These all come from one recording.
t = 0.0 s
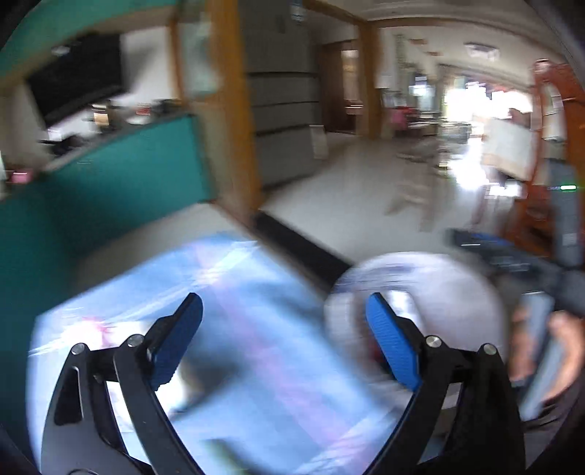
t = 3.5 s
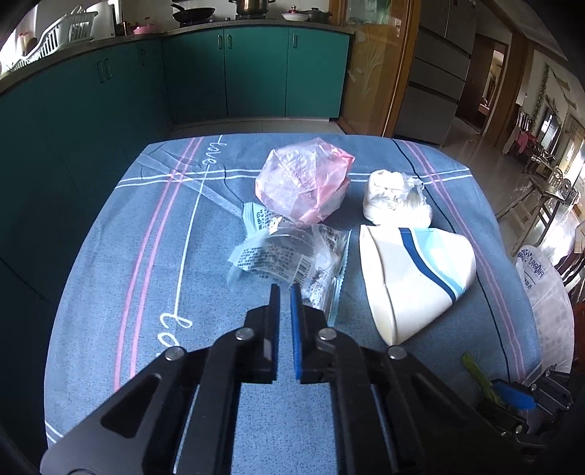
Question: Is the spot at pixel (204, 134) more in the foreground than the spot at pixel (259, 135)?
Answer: Nope.

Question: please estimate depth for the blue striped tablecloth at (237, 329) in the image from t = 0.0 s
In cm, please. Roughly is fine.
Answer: 25 centimeters.

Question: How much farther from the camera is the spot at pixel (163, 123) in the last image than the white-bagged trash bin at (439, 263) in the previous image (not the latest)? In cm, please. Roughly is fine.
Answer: 85 centimeters.

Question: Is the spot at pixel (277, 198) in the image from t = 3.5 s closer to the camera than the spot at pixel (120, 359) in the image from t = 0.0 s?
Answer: Nope.

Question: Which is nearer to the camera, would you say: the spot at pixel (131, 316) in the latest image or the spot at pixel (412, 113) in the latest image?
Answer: The spot at pixel (131, 316) in the latest image.

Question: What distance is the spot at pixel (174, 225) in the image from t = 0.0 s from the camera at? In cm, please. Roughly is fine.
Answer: 152 centimeters.

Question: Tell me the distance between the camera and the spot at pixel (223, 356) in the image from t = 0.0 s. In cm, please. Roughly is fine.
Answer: 22 centimeters.

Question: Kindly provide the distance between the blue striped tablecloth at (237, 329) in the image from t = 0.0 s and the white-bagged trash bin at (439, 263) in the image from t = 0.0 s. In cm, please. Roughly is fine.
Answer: 34 centimeters.

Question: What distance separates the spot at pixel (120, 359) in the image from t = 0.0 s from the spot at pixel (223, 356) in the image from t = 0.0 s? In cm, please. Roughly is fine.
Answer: 19 centimeters.

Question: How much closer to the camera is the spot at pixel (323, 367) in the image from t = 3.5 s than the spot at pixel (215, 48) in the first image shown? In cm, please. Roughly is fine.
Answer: 72 centimeters.

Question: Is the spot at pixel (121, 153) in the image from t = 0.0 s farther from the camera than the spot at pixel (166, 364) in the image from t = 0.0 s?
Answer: Yep.

